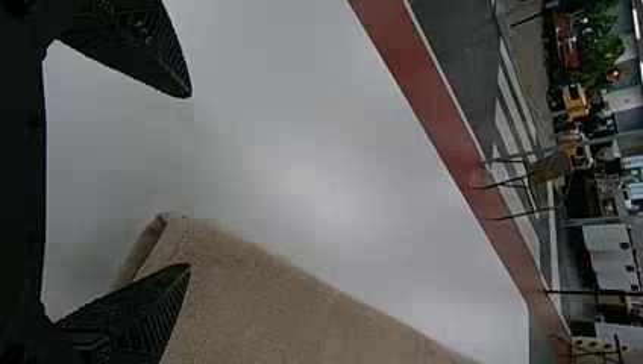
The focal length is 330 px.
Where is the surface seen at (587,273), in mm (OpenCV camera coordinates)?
(6003, 2104, 7334)

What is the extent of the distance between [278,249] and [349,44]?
0.317 metres

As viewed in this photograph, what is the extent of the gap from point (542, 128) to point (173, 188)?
819.8 centimetres

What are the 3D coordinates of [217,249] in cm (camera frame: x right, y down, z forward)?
(-8.3, 5.5, 26.2)

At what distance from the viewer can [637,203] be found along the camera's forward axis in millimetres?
6880

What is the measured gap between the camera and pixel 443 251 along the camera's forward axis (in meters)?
0.591

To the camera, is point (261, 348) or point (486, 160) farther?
point (486, 160)

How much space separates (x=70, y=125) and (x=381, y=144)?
1.239ft

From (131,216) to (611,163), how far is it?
31.267 feet

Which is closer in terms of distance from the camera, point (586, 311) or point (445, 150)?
point (445, 150)

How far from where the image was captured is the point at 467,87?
372.2 cm

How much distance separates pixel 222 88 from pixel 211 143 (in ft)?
0.180

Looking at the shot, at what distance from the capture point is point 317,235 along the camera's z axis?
0.359m

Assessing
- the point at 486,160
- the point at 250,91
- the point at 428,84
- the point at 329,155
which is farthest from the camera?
the point at 486,160

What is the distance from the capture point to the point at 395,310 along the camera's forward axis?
0.445 metres

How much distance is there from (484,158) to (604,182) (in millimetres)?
5638

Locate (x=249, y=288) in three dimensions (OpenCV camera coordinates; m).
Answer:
(-0.061, 0.091, 0.276)

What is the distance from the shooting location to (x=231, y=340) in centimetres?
25.7

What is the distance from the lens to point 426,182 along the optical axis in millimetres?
589

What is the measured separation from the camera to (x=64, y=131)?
0.679 feet

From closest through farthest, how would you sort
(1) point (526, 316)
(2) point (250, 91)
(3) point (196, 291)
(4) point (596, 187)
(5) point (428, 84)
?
(3) point (196, 291)
(2) point (250, 91)
(1) point (526, 316)
(5) point (428, 84)
(4) point (596, 187)

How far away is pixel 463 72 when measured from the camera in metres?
3.696
